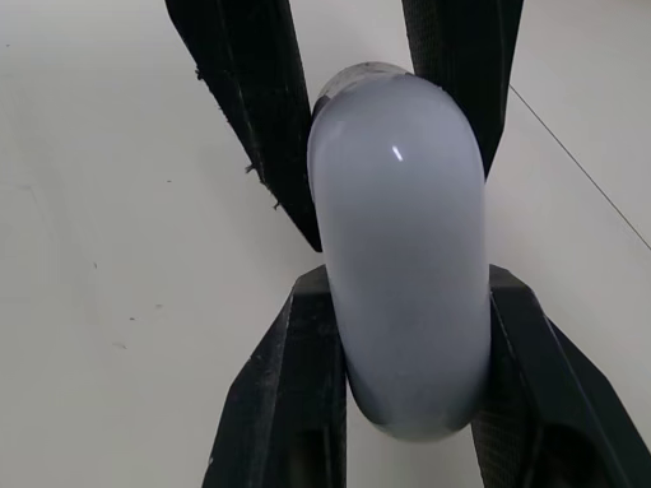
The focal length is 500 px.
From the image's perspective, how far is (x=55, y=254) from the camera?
198 millimetres

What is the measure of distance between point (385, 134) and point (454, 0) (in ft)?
0.083

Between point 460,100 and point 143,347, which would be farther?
point 143,347

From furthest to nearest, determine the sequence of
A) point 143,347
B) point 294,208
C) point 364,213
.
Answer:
point 143,347
point 294,208
point 364,213

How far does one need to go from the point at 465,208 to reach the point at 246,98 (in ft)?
0.117

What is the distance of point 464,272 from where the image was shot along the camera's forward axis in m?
0.062

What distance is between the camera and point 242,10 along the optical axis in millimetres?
68

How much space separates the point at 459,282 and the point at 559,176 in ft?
0.716

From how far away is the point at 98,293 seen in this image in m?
0.192

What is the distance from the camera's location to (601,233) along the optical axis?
0.233m

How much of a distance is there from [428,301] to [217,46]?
46 millimetres

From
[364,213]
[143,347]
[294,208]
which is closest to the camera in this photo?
[364,213]

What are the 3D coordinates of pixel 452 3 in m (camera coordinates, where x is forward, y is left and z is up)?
(0.068, -0.018, 0.034)

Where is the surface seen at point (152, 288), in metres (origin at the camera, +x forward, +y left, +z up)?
(0.195, 0.066, -0.017)

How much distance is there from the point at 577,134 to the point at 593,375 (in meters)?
0.245

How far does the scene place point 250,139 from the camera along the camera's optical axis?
76 millimetres

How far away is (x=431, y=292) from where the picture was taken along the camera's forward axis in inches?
2.43

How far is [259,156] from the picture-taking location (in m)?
0.077

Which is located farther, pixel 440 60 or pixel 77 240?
pixel 77 240

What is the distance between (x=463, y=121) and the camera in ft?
0.207

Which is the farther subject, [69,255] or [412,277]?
[69,255]

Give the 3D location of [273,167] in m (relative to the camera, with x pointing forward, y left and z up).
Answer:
(0.078, 0.008, 0.012)

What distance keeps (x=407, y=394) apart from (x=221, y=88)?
0.051 m
